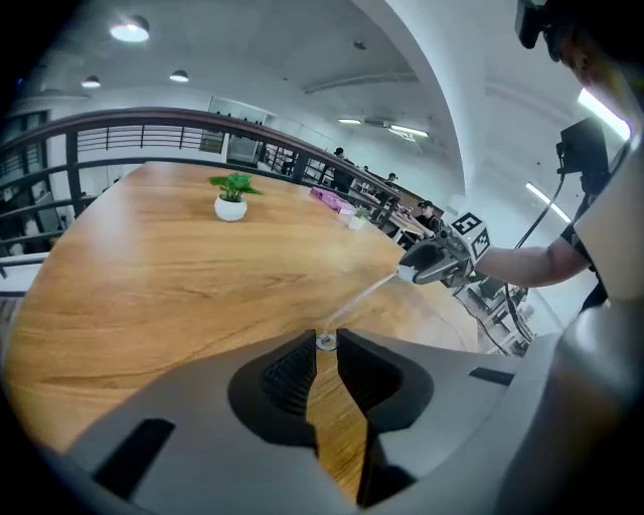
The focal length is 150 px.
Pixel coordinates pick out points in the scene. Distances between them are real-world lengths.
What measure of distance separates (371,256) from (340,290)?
20.4 cm

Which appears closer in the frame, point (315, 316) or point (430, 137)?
point (315, 316)

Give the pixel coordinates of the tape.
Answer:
(362, 297)

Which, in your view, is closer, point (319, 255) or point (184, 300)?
point (184, 300)

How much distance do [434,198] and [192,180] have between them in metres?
5.605

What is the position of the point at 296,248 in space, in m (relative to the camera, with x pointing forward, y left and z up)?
(0.297, 0.054, 0.014)

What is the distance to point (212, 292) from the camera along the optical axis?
0.505ft

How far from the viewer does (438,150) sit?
3511 mm

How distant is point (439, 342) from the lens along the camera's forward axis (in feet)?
0.786

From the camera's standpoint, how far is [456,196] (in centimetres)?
341.6

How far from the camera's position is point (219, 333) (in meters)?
0.124

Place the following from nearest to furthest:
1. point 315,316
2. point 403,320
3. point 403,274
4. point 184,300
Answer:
point 184,300 < point 315,316 < point 403,320 < point 403,274

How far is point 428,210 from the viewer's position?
200.2 cm

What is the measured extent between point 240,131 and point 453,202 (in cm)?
522.3

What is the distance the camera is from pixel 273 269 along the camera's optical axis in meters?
0.228

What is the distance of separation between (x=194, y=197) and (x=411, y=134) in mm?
5304

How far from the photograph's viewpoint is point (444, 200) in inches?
150.91

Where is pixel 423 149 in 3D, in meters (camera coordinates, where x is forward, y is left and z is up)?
(3.822, -3.235, 3.479)
